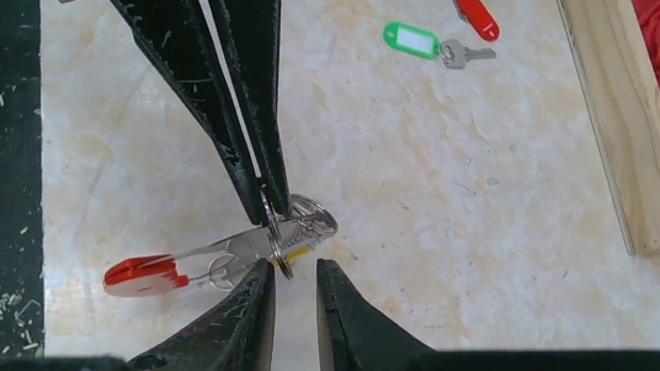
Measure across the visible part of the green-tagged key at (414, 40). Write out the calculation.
Real size ≈ 4.8 cm
Opposite edges: (383, 31), (439, 48)
Size in the image = √((439 − 383)² + (48 − 31)²) = 59 px
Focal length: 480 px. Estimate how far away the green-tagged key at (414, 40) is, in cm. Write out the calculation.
Depth = focal length × real size / size in the image = 480 × 4.8 / 59 = 39.1 cm
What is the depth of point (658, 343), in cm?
38.0
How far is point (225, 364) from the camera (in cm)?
7.2
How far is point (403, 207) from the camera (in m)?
0.34
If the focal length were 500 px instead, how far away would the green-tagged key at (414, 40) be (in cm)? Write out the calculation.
Depth = focal length × real size / size in the image = 500 × 4.8 / 59 = 40.7 cm
